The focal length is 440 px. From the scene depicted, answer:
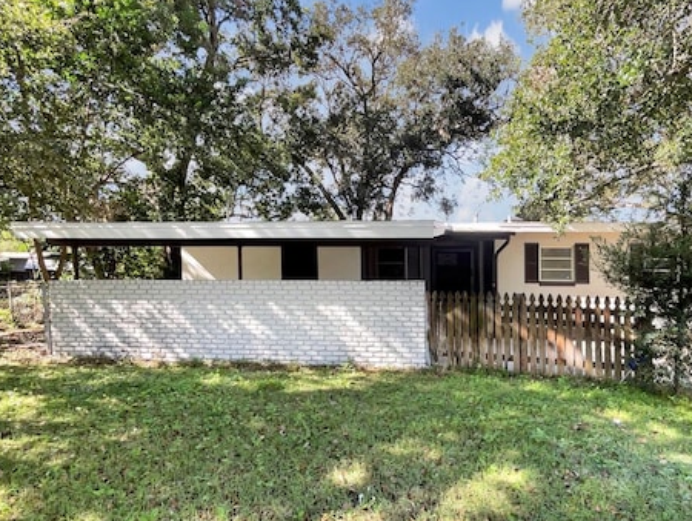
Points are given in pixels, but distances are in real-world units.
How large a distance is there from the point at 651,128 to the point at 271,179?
11.3 metres

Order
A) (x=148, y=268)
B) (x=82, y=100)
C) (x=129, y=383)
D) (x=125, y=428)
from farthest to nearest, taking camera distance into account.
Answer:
(x=148, y=268) > (x=82, y=100) > (x=129, y=383) > (x=125, y=428)

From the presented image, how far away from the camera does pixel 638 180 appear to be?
9.37 meters

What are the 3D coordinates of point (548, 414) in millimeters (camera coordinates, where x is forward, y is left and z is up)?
(4177, -2101, -1597)

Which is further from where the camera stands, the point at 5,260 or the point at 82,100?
the point at 5,260

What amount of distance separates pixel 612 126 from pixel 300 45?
418 inches

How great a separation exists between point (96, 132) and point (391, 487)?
10940 mm

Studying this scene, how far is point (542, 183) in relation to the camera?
8064 millimetres

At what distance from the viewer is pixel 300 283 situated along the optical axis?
7.39 m

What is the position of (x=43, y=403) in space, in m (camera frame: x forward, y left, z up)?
(5.12, 3.31, -1.61)

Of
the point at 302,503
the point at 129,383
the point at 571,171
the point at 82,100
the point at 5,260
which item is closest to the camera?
the point at 302,503

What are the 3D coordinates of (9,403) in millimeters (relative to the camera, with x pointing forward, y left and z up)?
(5168, 3677, -1617)

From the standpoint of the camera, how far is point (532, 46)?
30.0 feet

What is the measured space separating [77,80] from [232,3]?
237 inches

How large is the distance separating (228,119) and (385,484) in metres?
10.9

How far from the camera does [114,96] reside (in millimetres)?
9759

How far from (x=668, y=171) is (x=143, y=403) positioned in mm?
9740

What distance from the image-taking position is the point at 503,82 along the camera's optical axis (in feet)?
45.1

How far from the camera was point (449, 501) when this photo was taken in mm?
2601

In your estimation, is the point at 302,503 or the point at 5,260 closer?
the point at 302,503

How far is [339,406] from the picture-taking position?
15.5ft

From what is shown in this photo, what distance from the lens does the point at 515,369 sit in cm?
611

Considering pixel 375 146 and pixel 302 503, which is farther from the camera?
pixel 375 146
